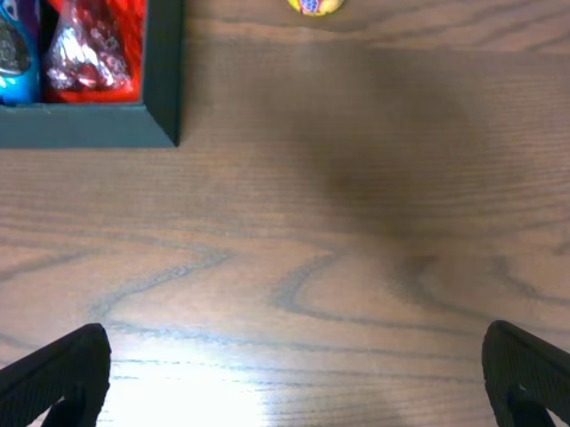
**Work out how far the gripper fingertips are from the box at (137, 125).
A) 11.9 centimeters B) 21.6 centimeters**
B

**Work out how far the gripper fingertips are from the blue mint packet at (2, 67).
A) 53.4 centimeters B) 6.7 centimeters C) 13.4 centimeters D) 26.7 centimeters**
D

**Work out how far the gripper fingertips are from the red pouch.
A) 42.8 centimeters B) 26.9 centimeters C) 68.0 centimeters D) 108.0 centimeters**
B

